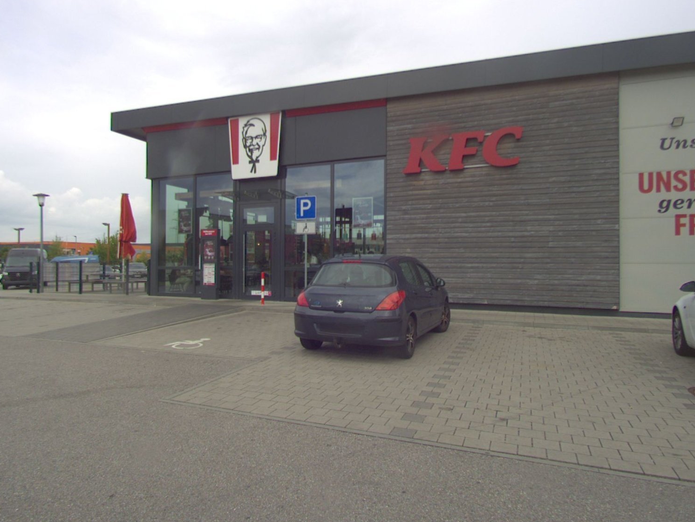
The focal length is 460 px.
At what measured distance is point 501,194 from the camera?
38.9 ft

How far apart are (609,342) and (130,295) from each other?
15.1 m

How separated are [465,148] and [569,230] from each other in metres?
3.11

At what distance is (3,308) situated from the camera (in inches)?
539

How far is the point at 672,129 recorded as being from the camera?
1078 centimetres

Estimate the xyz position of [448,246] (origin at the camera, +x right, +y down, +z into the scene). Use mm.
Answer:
(2605, -378, 12342)

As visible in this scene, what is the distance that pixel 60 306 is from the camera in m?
14.0

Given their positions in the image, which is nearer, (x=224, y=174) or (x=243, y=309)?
(x=243, y=309)

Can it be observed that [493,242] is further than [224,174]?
No

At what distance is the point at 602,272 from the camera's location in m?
11.1

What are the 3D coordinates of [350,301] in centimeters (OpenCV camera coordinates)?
(4, 55, 653)

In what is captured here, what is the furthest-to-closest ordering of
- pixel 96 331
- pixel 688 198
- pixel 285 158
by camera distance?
pixel 285 158, pixel 688 198, pixel 96 331

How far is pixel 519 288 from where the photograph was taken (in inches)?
461

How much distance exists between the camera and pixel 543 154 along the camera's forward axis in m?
11.6

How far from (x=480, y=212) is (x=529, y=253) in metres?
1.53

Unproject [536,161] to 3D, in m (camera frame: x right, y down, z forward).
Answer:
(4.55, -2.34, 11.63)

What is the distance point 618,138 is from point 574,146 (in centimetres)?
88

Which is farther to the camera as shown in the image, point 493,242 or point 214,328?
point 493,242

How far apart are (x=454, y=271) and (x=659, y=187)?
15.5 ft

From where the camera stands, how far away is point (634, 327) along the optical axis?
9527mm

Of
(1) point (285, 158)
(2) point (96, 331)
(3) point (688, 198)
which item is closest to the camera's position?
(2) point (96, 331)

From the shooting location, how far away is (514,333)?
9249mm

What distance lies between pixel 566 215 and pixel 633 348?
4.47 meters
